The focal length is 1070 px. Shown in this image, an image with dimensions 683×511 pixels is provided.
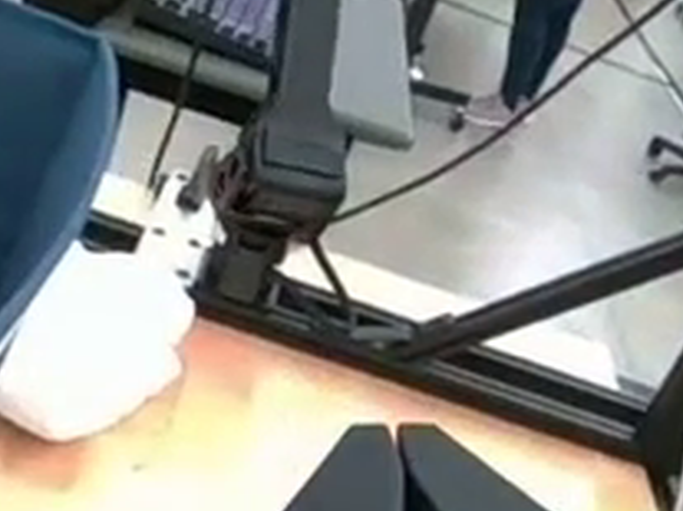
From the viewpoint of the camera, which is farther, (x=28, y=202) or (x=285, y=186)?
(x=285, y=186)

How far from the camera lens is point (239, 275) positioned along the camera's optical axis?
2.709 feet

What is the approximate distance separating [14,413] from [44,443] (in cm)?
2.6

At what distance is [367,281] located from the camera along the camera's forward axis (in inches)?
38.27

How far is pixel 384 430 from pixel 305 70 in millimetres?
698

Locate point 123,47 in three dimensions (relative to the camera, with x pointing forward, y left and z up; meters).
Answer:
(1.092, 0.224, 0.213)

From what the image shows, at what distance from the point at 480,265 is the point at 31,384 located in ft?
8.740

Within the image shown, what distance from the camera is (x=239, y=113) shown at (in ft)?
3.704

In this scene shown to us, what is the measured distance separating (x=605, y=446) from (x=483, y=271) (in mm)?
2350

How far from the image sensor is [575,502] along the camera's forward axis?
798mm

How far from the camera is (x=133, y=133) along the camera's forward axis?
46.28 inches

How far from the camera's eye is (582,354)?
0.984 meters

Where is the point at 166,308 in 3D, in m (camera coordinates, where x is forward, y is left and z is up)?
(0.727, 0.120, -0.036)

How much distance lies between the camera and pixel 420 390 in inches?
33.51

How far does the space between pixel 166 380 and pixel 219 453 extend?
7.0cm

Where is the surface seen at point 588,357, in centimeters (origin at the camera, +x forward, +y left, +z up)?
(98.2, -22.3, -9.3)

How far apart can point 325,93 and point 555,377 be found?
0.319 m

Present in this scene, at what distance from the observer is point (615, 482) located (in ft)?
2.771

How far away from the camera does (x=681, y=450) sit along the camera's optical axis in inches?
33.64

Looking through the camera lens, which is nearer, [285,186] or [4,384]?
[4,384]
